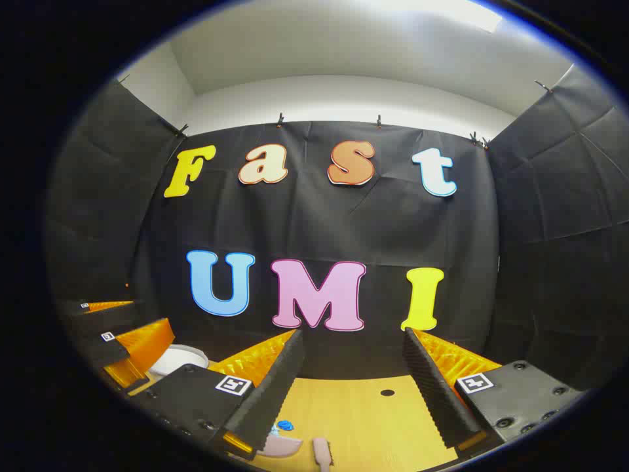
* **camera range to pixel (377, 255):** 83.9cm
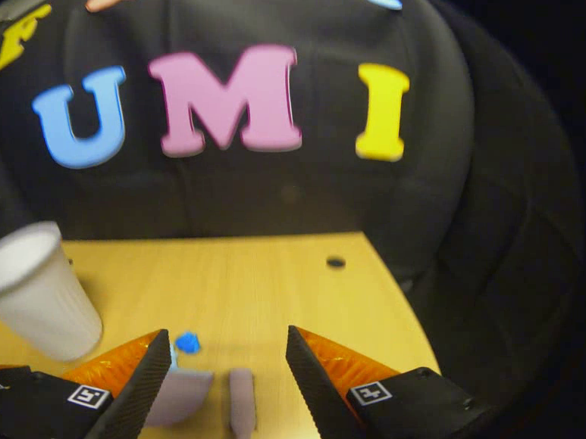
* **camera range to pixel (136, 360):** 7.7cm
